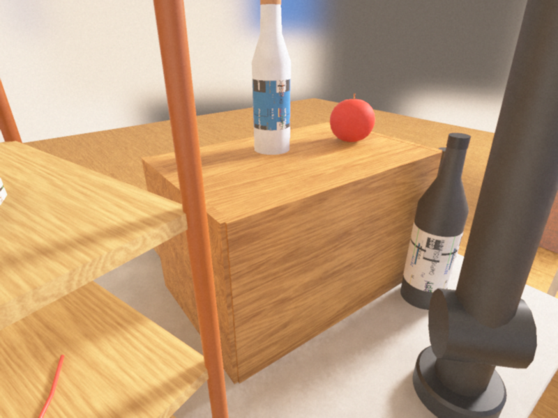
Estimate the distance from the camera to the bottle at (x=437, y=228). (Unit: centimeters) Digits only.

54.5

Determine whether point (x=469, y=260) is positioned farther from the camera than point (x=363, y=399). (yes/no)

no

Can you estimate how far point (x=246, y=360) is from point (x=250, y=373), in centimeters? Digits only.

3.0

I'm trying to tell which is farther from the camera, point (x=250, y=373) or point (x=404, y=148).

point (x=404, y=148)

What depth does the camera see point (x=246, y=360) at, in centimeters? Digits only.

47.8

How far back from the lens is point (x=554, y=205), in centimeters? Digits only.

203.0

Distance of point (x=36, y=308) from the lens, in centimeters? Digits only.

17.5

